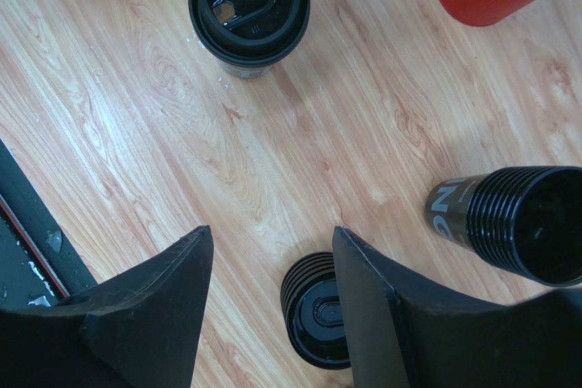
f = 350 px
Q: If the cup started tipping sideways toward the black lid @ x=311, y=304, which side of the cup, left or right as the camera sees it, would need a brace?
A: Left
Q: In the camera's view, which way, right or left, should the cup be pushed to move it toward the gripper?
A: Left
